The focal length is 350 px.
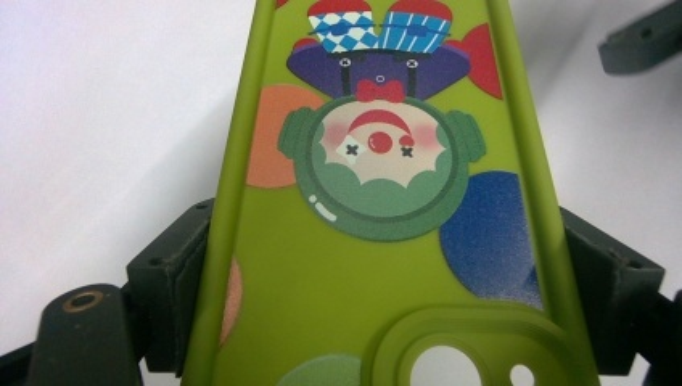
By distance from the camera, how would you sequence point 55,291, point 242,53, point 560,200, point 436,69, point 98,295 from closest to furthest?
point 98,295 → point 436,69 → point 55,291 → point 560,200 → point 242,53

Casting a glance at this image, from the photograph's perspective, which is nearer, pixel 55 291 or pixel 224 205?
pixel 224 205

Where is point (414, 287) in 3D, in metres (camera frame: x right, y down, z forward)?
(0.014, 0.019, 0.069)

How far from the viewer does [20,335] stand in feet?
0.504

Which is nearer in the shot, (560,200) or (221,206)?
(221,206)

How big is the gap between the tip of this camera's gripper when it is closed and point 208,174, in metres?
0.107

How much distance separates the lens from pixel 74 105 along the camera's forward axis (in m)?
0.194

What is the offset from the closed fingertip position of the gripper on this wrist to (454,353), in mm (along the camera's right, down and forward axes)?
(42, 71, 47)

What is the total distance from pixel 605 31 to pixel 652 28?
15.5cm

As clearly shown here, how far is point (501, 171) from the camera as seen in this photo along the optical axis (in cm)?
7.8

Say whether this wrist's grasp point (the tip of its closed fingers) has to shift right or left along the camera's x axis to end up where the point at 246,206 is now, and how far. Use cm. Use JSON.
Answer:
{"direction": "left", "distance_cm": 3.1}

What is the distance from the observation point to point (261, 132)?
0.085 meters

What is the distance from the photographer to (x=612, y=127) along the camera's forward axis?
0.203 metres

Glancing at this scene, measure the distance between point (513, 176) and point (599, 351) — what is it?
0.037m

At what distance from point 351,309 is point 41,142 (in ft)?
0.679

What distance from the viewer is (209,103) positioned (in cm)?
19.7

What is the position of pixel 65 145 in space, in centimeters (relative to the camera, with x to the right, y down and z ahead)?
(-14.8, -2.6, 18.5)

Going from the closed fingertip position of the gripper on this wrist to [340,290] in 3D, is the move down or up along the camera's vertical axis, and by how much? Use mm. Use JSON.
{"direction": "down", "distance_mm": 17}

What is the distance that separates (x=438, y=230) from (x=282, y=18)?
0.246 feet

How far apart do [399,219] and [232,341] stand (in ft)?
0.136

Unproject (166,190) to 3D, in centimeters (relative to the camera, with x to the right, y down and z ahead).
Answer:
(-9.0, -0.1, 17.9)

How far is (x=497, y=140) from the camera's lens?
80mm

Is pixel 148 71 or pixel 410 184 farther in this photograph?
pixel 148 71

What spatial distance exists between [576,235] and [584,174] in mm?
151

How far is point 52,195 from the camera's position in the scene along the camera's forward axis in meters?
0.176

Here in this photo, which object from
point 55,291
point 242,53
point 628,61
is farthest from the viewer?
point 242,53

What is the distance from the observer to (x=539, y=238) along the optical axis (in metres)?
0.072
